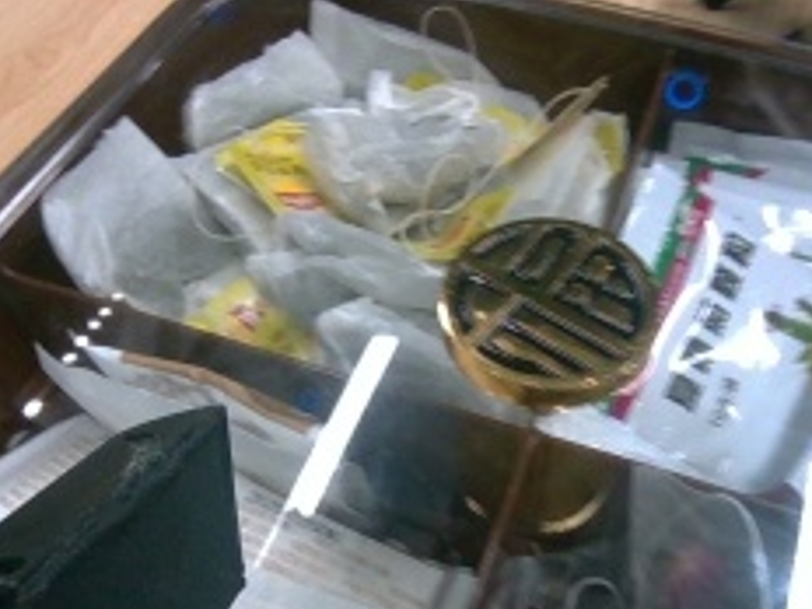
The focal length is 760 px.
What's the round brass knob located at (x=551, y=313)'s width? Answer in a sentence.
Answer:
For the round brass knob located at (x=551, y=313), the width is 3.2 centimeters.
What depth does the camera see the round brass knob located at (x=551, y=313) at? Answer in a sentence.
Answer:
Along the camera's viewing axis, the round brass knob located at (x=551, y=313) is 11.1 centimeters out.
